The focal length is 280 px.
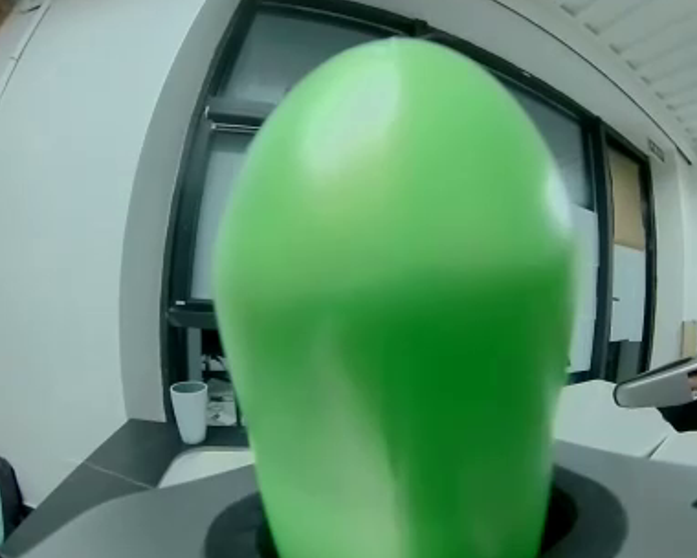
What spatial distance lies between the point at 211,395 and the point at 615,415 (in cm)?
203.0

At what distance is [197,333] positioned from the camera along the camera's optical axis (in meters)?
1.27

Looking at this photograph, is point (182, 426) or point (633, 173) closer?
point (182, 426)

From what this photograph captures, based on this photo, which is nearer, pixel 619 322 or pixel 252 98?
pixel 252 98

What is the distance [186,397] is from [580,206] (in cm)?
232.7

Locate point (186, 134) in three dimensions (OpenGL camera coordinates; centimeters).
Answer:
(-66.5, 56.8, -101.8)

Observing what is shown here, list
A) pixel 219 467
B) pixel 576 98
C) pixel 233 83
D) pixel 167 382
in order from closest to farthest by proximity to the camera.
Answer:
pixel 219 467 → pixel 167 382 → pixel 233 83 → pixel 576 98

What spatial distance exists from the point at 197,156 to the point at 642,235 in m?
3.27

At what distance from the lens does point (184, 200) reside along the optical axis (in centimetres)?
104.5

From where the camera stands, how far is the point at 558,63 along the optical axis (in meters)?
1.19

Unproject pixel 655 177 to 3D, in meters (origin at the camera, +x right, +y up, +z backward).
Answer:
(2.818, 1.057, -1.551)

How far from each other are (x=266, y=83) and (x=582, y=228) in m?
2.10

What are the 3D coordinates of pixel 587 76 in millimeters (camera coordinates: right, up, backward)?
(1499, 1424, -1184)

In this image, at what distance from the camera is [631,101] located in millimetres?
1192

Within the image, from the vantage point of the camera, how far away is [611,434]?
733 mm

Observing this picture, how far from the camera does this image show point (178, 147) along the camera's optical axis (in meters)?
0.99

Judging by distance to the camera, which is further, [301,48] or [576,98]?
[576,98]

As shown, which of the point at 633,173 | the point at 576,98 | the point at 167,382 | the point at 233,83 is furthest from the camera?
the point at 633,173

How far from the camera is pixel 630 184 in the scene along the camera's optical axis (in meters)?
1.60

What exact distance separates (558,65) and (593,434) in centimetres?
215.3

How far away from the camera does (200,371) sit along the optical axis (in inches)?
50.66

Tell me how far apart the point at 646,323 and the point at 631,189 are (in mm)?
1268

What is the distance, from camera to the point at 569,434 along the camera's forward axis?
0.83 metres
